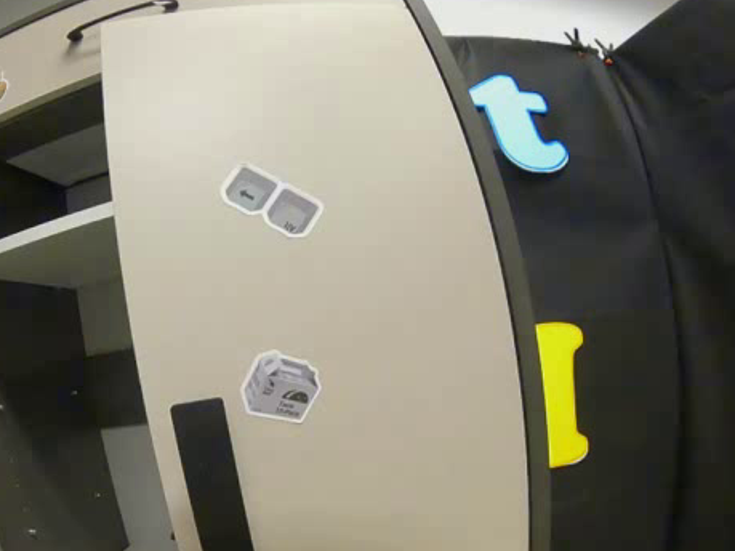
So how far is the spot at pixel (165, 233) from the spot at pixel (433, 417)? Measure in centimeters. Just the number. 22.5
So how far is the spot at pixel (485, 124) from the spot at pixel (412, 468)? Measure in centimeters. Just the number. 95.3
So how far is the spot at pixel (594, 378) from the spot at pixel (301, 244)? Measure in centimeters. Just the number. 87.7
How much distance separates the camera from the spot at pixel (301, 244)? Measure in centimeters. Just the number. 33.4
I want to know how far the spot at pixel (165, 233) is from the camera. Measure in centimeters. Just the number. 31.5
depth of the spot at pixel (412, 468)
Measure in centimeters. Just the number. 32.1
